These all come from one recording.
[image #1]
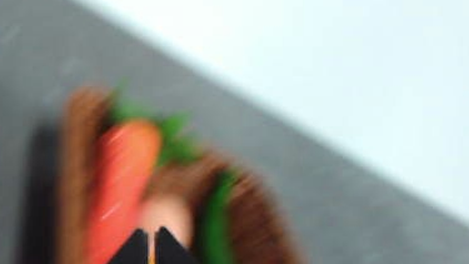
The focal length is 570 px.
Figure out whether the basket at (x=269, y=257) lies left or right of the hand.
Right
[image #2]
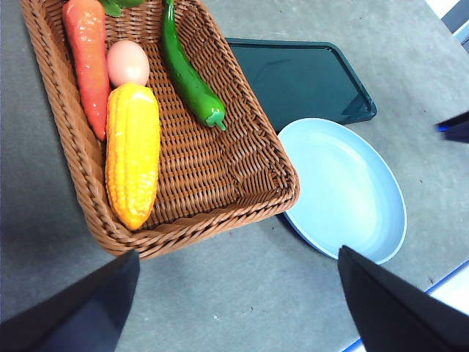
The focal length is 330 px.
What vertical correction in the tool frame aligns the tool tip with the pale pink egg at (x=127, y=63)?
Up: 6.0 centimeters
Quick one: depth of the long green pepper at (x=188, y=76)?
About 37.4 centimeters
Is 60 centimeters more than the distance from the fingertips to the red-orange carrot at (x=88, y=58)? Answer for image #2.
Yes
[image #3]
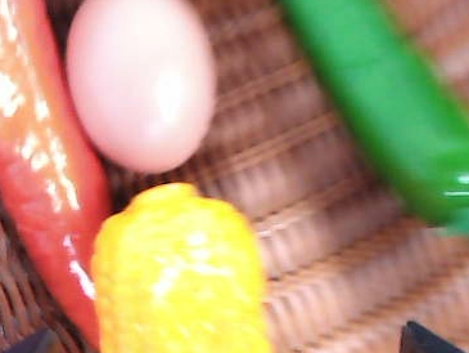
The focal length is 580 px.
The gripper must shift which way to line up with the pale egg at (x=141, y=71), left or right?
Left
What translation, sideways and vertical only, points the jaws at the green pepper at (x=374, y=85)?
Right: 4.2 centimeters, then up: 4.2 centimeters
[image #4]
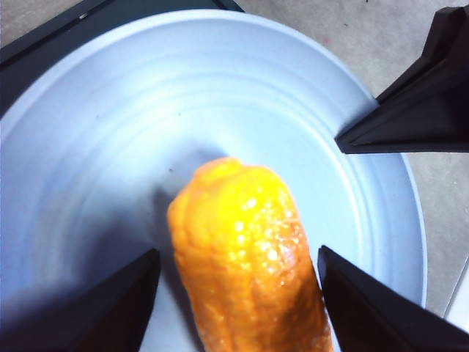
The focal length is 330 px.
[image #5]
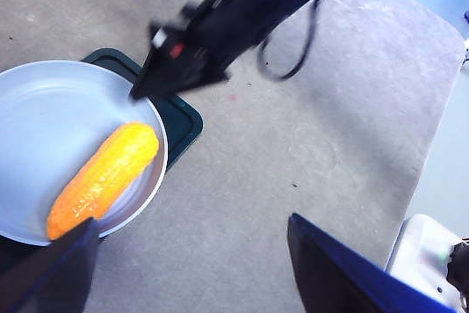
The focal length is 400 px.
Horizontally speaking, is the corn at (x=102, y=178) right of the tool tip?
No
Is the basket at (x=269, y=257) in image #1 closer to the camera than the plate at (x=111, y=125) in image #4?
No
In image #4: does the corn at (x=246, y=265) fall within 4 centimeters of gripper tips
Yes
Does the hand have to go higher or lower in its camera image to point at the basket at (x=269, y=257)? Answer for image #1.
Down
